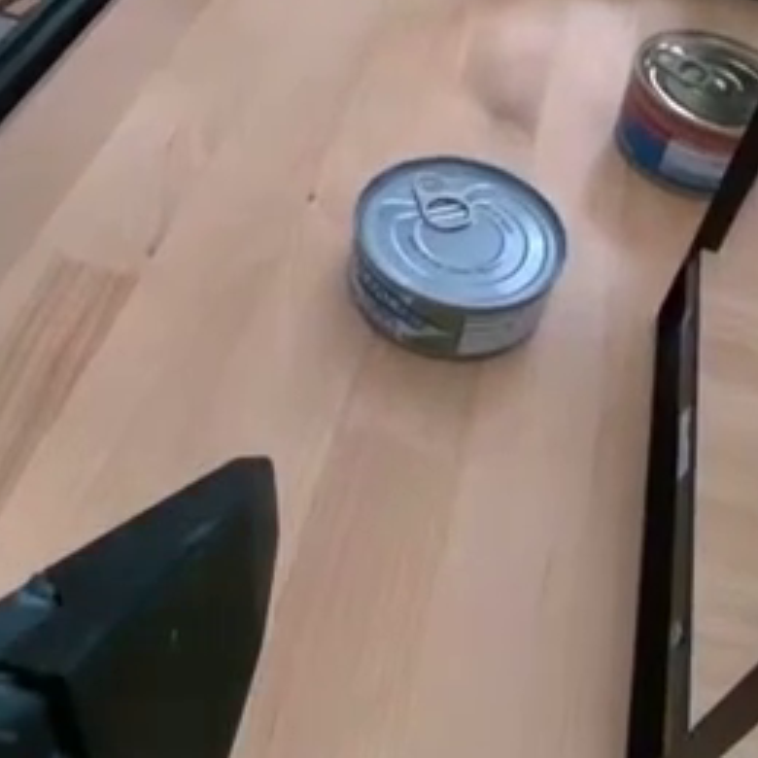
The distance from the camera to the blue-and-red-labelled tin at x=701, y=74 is 461 millimetres.
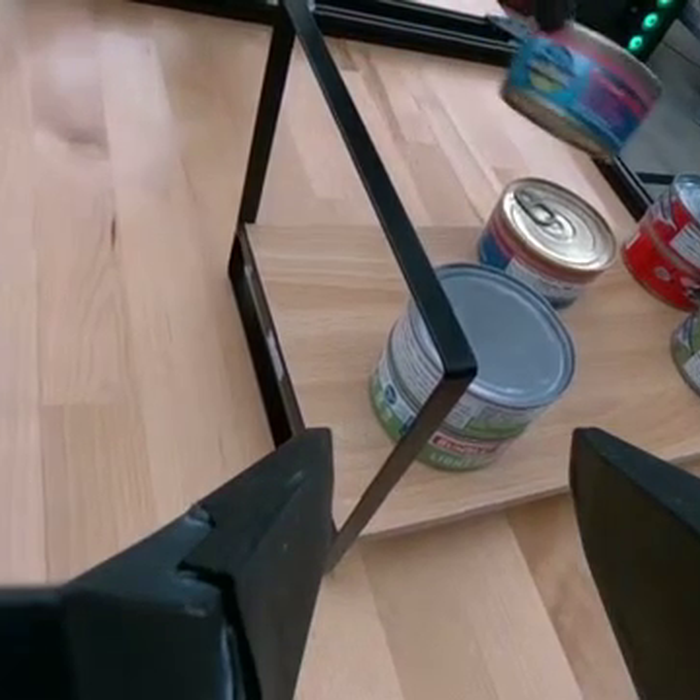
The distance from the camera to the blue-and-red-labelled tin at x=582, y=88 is 330 millimetres.
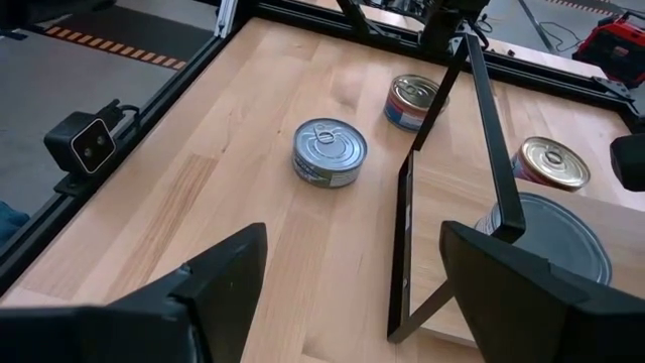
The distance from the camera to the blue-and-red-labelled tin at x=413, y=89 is 462 millimetres.
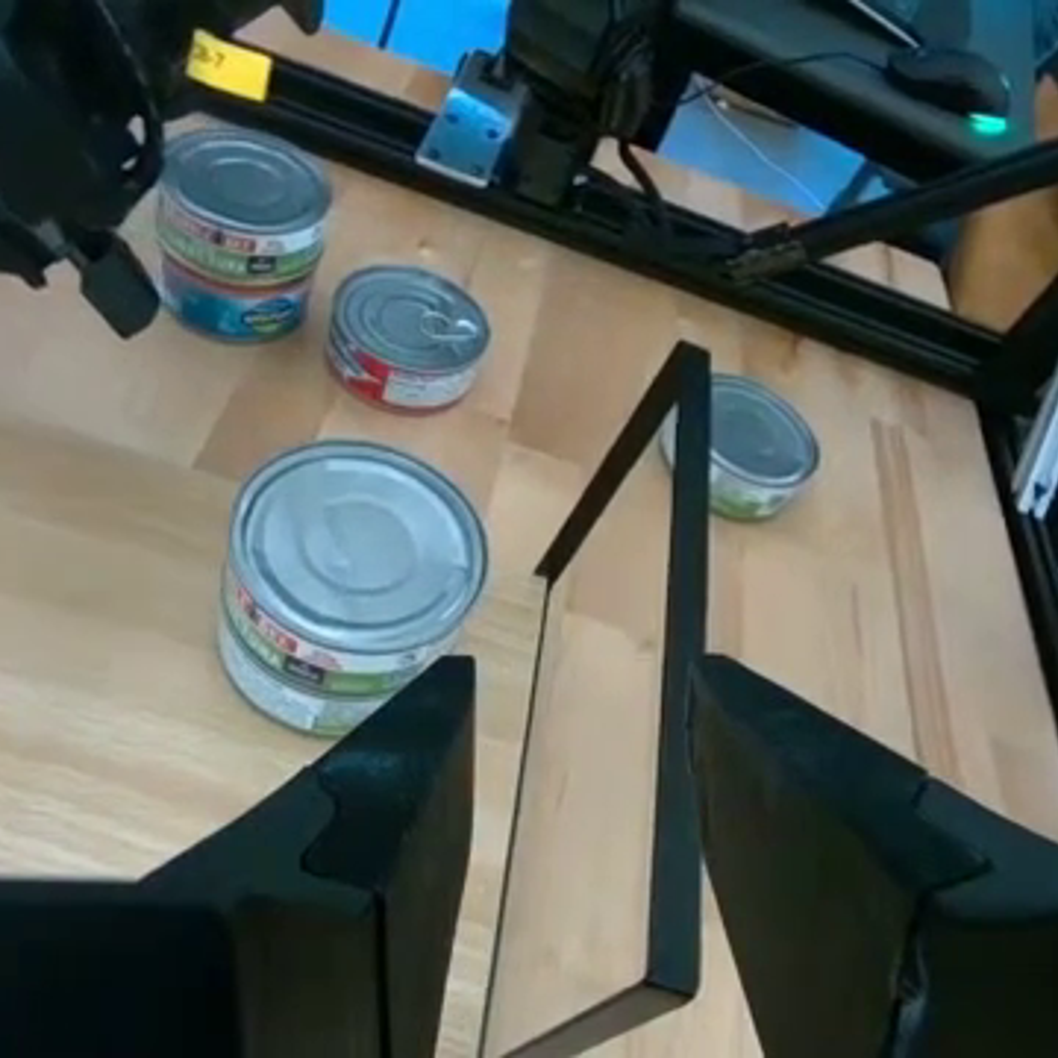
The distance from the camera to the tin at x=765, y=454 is 530 millimetres.
